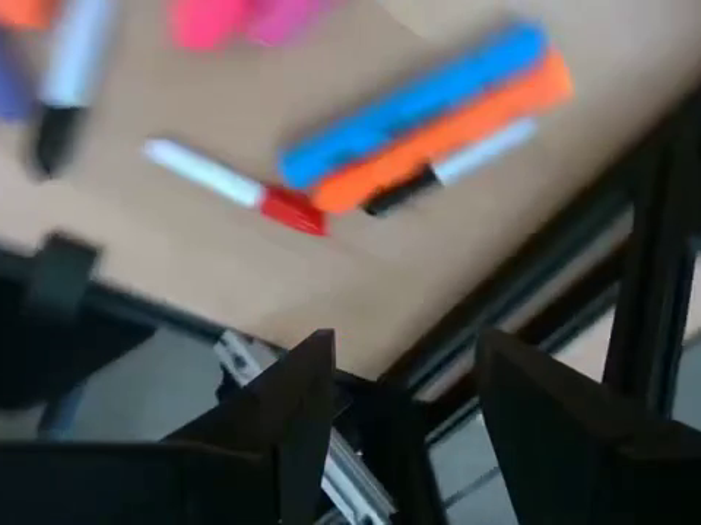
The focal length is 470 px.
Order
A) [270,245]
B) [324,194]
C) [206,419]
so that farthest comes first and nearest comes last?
[270,245]
[324,194]
[206,419]

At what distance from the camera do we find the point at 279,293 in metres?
0.270

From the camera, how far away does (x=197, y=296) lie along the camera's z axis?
0.264m

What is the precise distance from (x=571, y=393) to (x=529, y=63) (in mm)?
170

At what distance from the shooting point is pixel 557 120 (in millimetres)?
225

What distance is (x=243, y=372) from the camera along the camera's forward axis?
290mm

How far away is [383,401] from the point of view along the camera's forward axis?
317mm

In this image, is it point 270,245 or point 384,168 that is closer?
point 384,168

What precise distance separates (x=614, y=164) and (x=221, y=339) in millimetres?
242

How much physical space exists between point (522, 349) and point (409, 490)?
0.215 meters

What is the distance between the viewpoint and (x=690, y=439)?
57mm

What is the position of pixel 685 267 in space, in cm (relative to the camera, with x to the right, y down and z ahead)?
(15.3, 0.2, 21.1)

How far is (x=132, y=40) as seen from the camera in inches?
7.15

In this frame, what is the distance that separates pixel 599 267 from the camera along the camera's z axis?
278mm

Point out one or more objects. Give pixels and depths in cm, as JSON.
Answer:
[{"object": "orange marker", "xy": [449, 130], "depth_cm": 20.8}, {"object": "blue marker", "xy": [414, 99], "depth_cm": 20.2}]

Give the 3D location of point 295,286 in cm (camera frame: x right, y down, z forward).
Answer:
(-3.1, 1.4, 26.9)

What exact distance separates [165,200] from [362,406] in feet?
0.603

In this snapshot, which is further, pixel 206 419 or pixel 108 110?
pixel 108 110
